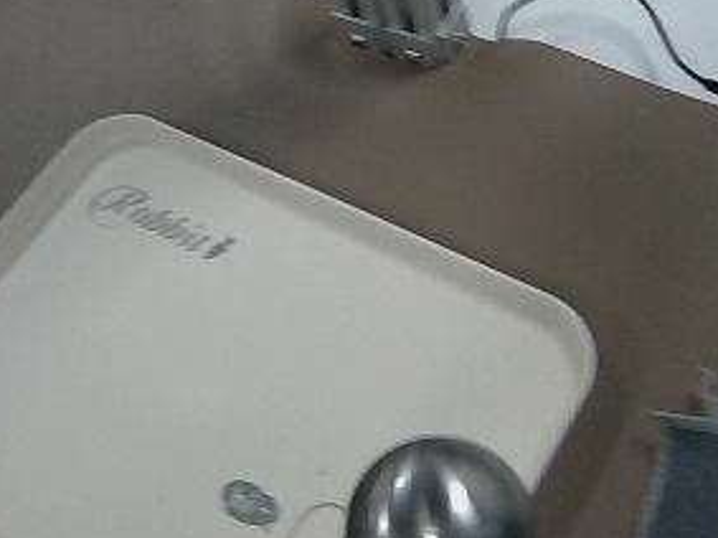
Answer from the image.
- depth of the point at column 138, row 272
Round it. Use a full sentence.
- In camera coordinates, the point at column 138, row 272 has a depth of 59 centimeters.
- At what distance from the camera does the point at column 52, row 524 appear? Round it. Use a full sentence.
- The estimated depth of the point at column 52, row 524 from the camera is 53 centimeters.
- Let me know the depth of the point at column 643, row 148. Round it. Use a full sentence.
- The depth of the point at column 643, row 148 is 56 centimeters.
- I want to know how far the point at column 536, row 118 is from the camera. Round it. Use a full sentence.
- From the viewpoint of this photo, the point at column 536, row 118 is 58 centimeters away.
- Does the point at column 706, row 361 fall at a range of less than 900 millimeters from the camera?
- Yep
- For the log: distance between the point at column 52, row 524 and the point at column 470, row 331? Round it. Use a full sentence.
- The estimated distance from the point at column 470, row 331 to the point at column 52, row 524 is 20 centimeters.
